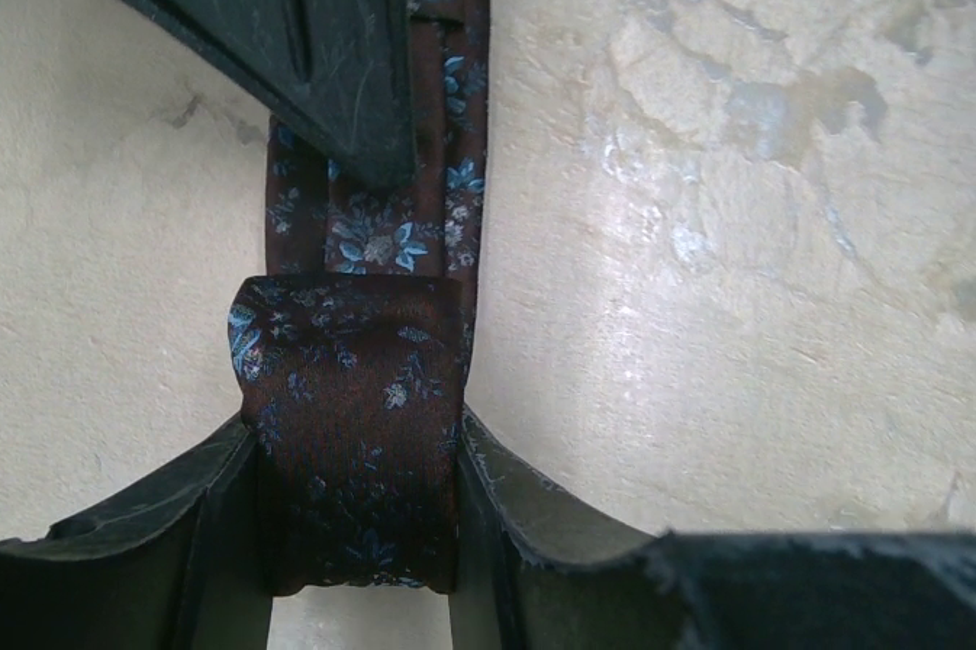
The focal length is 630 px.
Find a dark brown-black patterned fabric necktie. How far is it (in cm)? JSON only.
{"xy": [350, 324], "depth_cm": 12.5}
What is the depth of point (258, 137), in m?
0.185
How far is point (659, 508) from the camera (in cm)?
17.0
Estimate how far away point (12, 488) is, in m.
0.172
